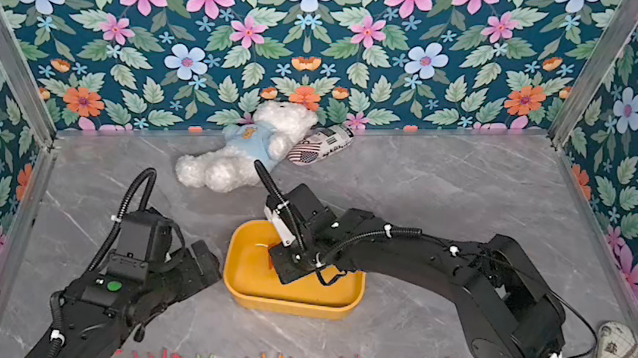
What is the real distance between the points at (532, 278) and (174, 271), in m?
0.438
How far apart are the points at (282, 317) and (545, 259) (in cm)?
51.3
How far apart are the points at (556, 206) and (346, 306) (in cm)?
53.0
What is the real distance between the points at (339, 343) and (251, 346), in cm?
15.1
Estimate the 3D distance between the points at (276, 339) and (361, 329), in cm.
14.8
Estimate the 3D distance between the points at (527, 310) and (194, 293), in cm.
42.8
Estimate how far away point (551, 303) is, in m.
0.569
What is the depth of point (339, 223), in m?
0.746
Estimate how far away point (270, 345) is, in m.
0.915
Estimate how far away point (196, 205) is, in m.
1.100
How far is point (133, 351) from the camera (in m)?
0.911
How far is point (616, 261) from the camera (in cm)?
107.0
